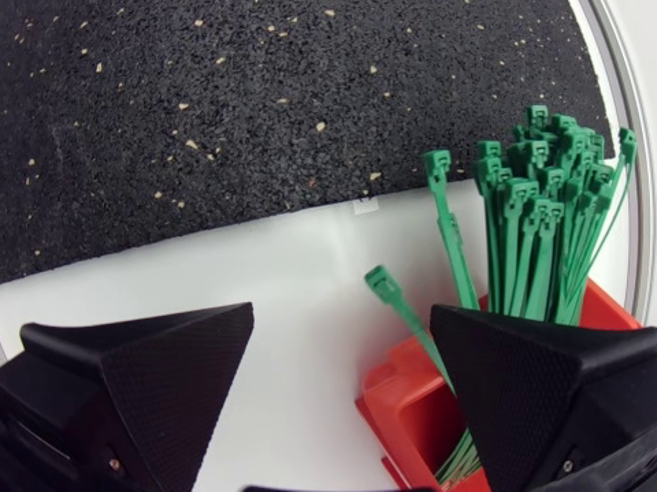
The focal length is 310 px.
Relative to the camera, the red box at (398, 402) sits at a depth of 0.112 meters.
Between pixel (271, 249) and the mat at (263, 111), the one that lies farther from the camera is pixel (271, 249).
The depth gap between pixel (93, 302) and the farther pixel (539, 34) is 0.045 meters.
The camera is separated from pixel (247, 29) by 0.131 meters.
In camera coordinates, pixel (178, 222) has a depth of 0.137 meters.
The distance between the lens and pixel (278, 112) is 0.142 meters.
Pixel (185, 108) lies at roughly 0.130 meters from the camera.
